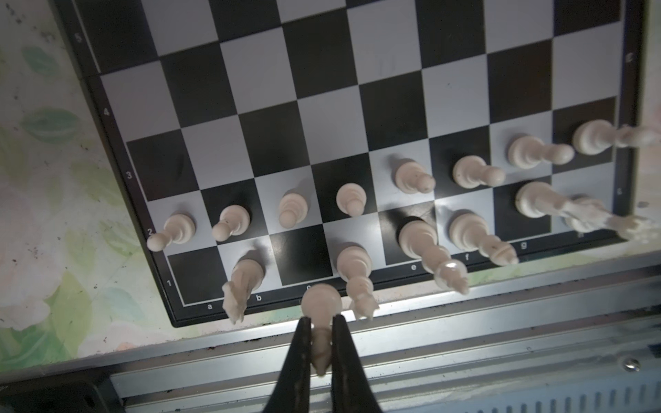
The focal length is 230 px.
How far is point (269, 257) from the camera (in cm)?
13.7
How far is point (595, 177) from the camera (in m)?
0.126
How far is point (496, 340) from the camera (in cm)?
17.2
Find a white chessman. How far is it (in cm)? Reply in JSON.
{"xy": [418, 237], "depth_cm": 12.1}
